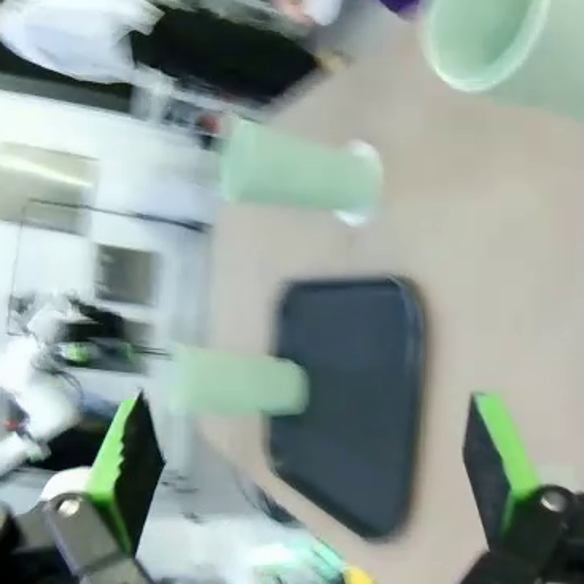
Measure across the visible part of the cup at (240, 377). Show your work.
Real size ≈ 7.6 cm
Edge pixels: (237, 414), (243, 354)
Apparent size = √((243 − 237)² + (414 − 354)²) = 60 px
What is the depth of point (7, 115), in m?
3.928
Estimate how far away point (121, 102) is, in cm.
426.5
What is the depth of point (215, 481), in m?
3.643
